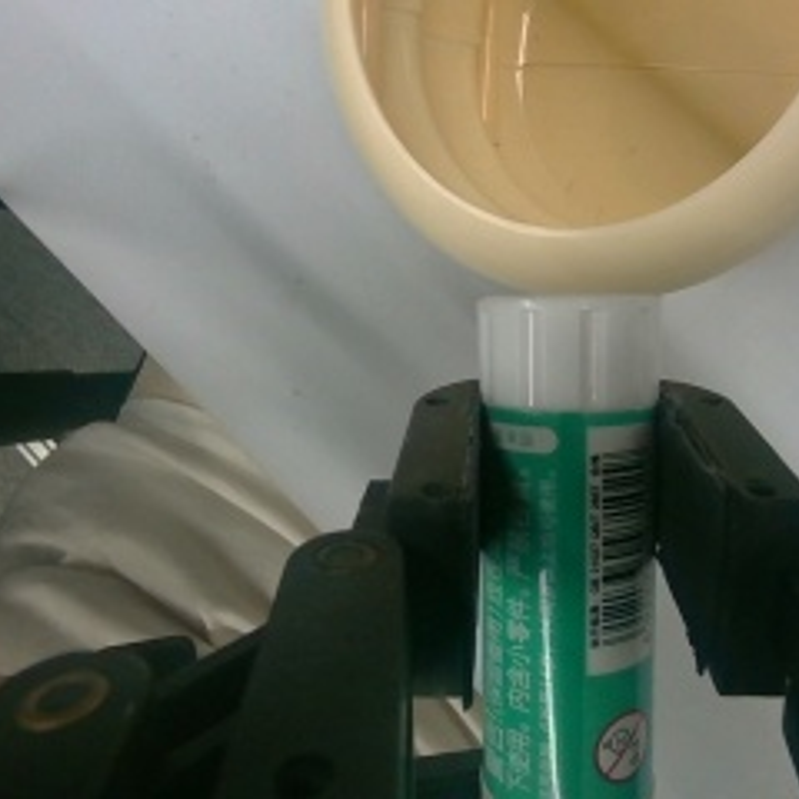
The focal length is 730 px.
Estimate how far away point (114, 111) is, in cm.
25.8
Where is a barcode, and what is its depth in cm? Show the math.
Position in the image: (620, 537)
Endpoints: (620, 454), (620, 667)
Apparent size = 667 - 454 = 213 px
Physical size: about 2.6 cm
Depth = focal length * physical size / apparent size = 730 * 2.6 / 213 = 8.9 cm
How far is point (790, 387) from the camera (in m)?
0.203
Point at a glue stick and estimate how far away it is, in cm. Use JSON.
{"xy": [567, 344], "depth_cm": 8.7}
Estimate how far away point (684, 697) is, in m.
0.238
